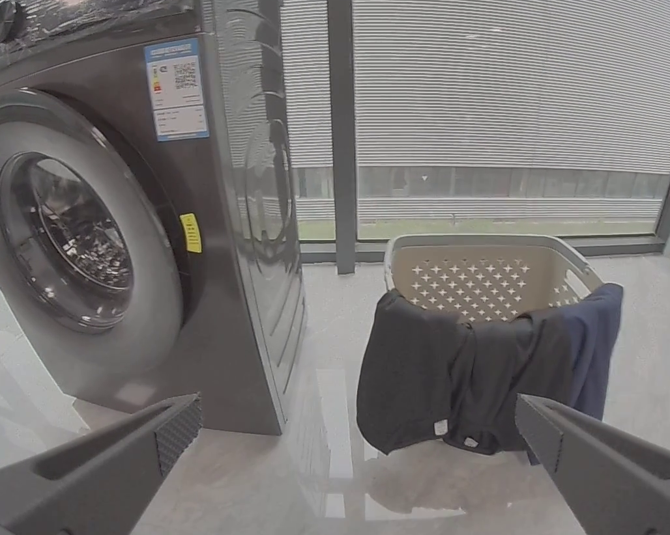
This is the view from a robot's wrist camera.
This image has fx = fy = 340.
From the camera, how far is the point at [461, 75], in cm? Answer: 96.2 centimetres
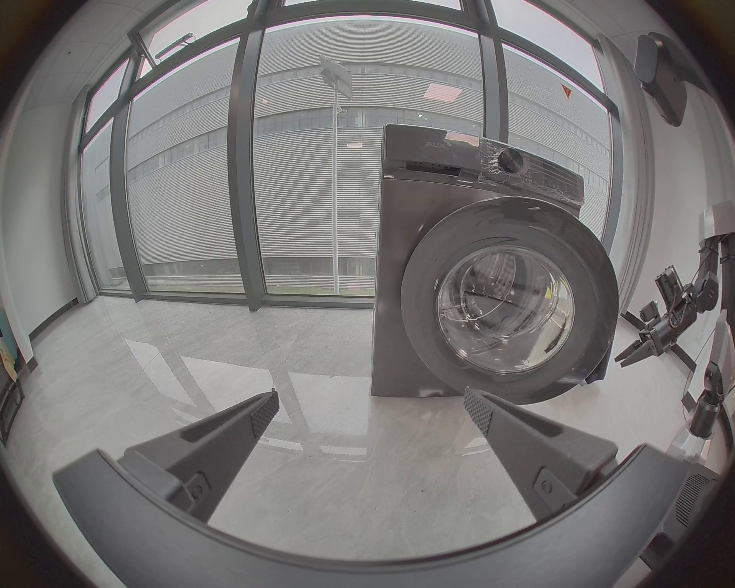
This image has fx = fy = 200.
From the camera, how far is the point at [370, 216], in cm? Answer: 113.1 centimetres
